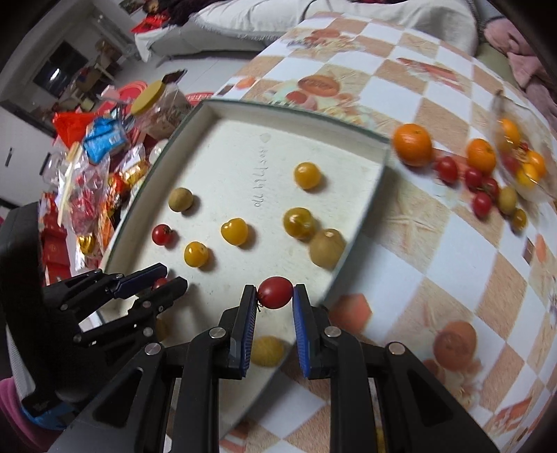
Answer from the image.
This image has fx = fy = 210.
Along the camera's viewing axis, pixel (311,106) is 19.9 centimetres out.
Of pixel (172,113) and pixel (214,163), the camera is farther from pixel (172,113).
Of pixel (409,240) and pixel (345,339), the one farther from the camera is pixel (409,240).
The z-distance from the camera to pixel (164,98) is 37.3 centimetres.
The depth at pixel (433,106) is 15.6 centimetres.
Pixel (345,339) and pixel (433,106) are 25.7 centimetres apart.
Pixel (164,98) lies at a distance from pixel (311,106) of about 38.8 centimetres.
